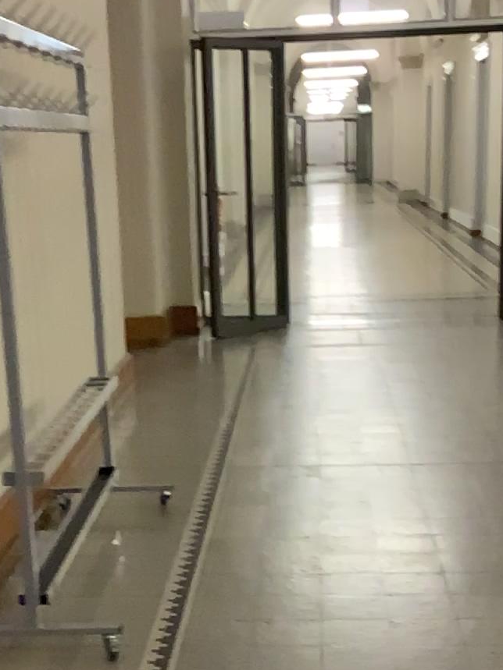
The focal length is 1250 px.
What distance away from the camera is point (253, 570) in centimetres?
409

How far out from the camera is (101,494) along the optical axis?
4928mm

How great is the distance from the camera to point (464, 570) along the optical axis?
13.2 ft

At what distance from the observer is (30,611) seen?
11.9 ft

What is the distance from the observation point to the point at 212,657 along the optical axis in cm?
341

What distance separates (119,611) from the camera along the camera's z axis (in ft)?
12.3
